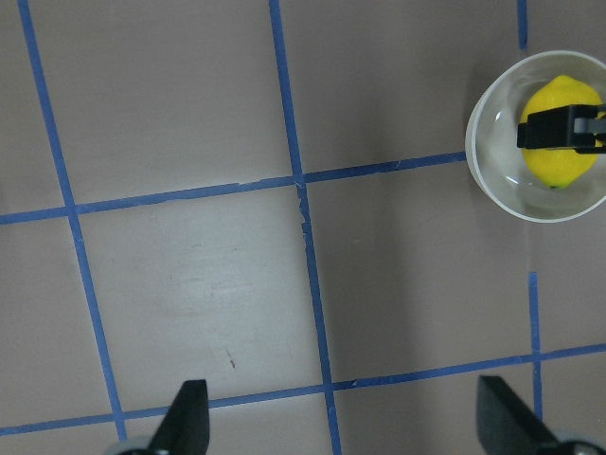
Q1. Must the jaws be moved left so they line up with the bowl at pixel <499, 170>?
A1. no

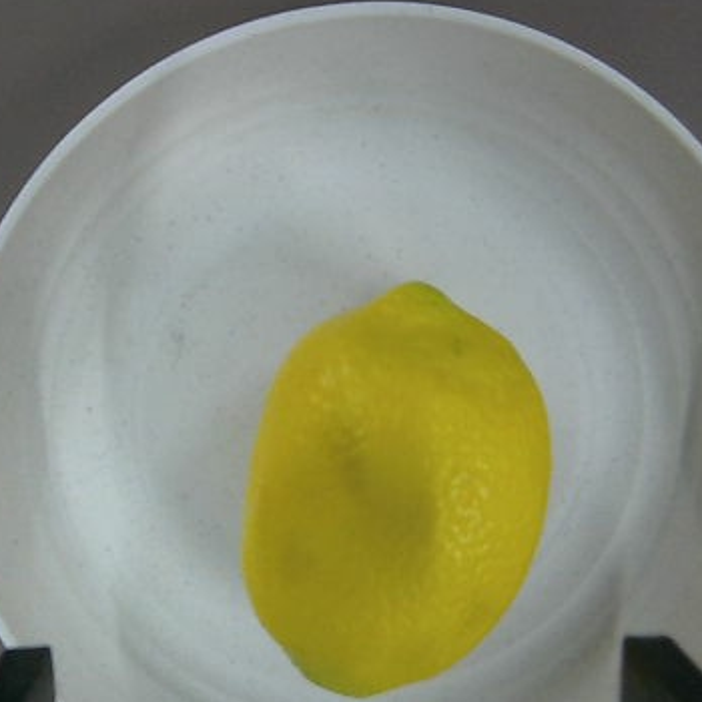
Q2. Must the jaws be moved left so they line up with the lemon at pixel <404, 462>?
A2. no

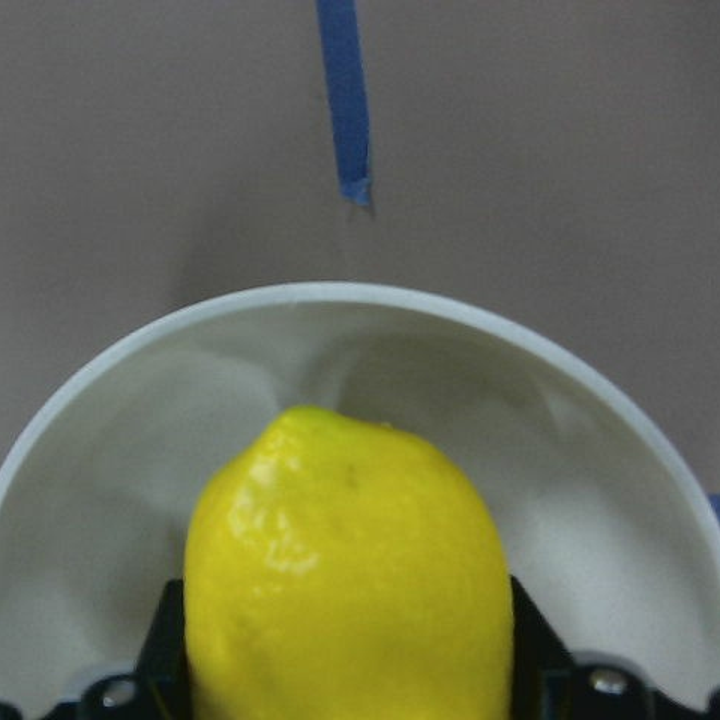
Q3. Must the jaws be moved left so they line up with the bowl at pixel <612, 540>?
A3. no

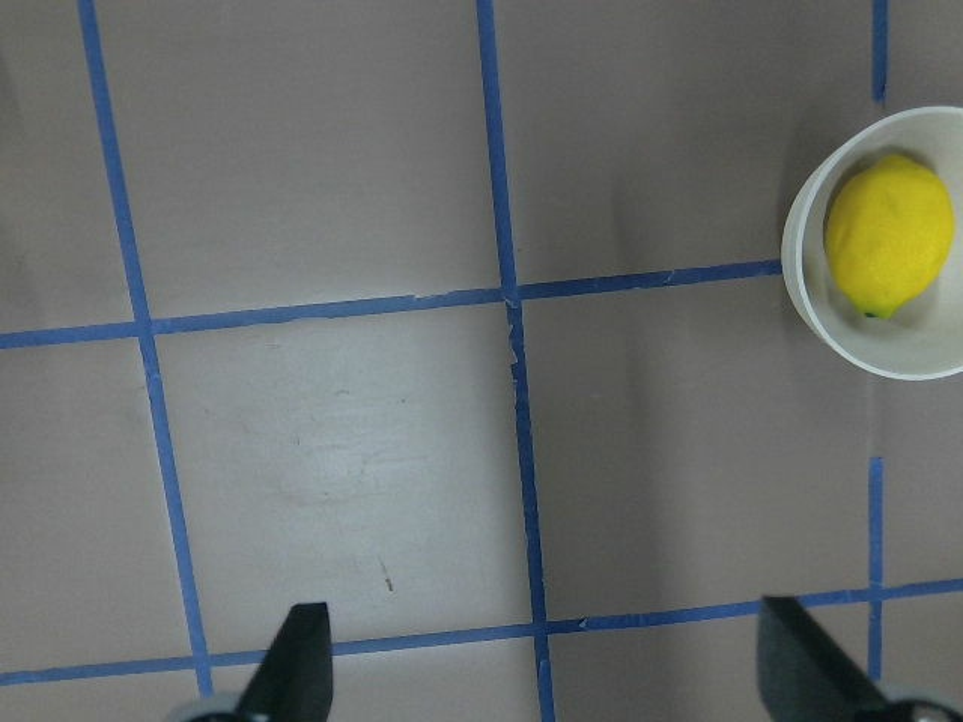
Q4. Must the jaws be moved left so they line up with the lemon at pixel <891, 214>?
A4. no

